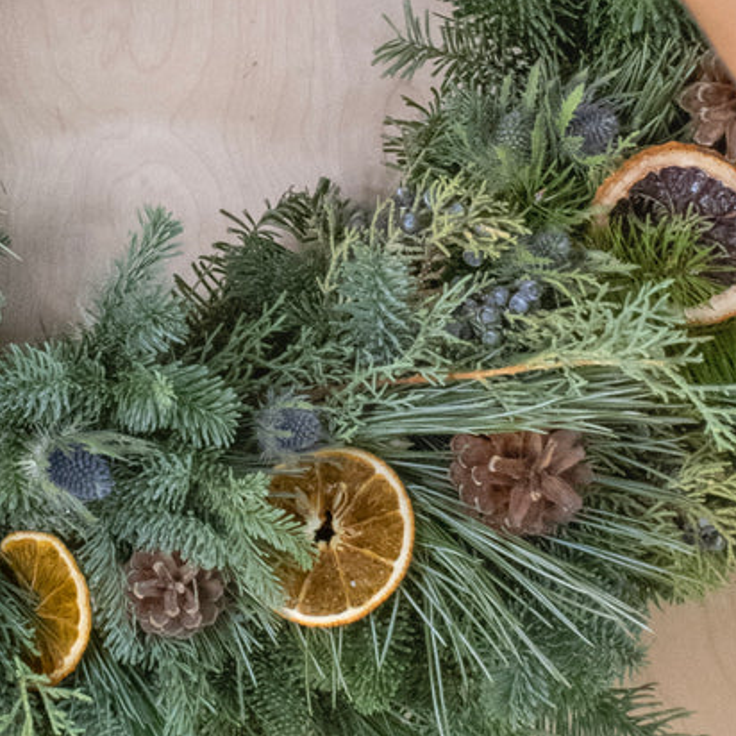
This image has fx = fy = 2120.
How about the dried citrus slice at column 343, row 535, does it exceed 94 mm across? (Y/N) N
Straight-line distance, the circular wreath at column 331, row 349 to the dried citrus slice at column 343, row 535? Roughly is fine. Close to 62 mm.
